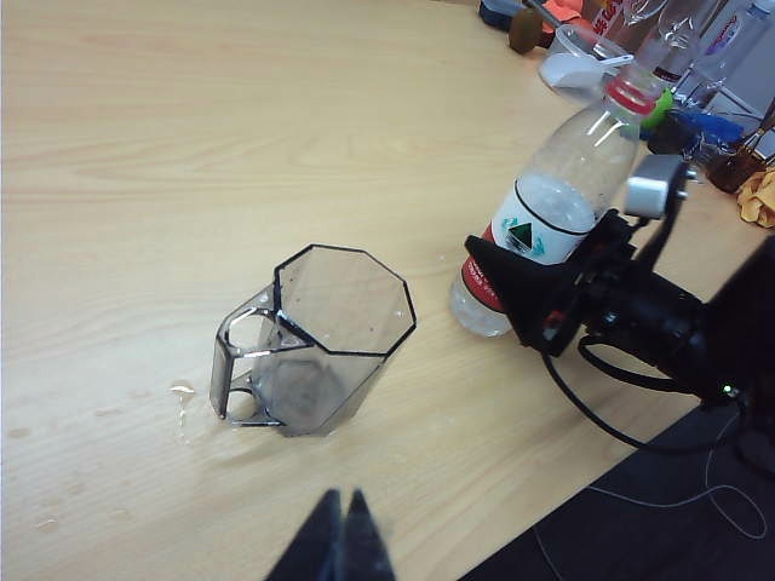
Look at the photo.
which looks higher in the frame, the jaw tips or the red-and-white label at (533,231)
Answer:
the red-and-white label at (533,231)
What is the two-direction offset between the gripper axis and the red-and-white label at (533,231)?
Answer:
right: 10.1 cm and down: 6.9 cm
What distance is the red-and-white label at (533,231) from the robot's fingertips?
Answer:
31.6 cm
